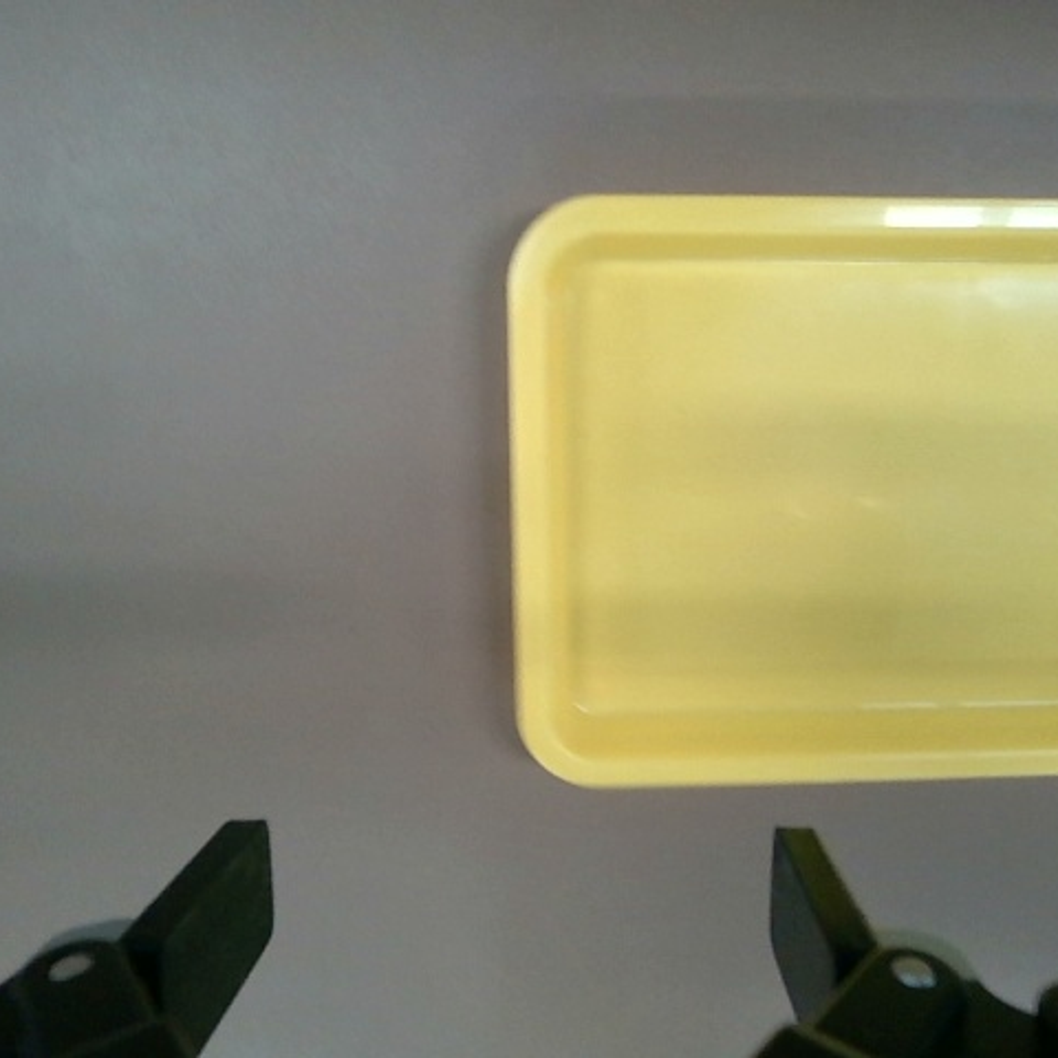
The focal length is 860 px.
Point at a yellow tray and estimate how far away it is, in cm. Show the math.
Location: (884, 483)
Endpoints: (897, 201), (897, 776)
Size in pixels = 776 - 201 = 575 px
True size ≈ 26.4 cm
Distance from the camera = focal length * true size / size in pixels = 860 * 26.4 / 575 = 39.5 cm
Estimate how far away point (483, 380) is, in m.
0.379
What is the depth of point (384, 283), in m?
0.366
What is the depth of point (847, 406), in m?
0.390
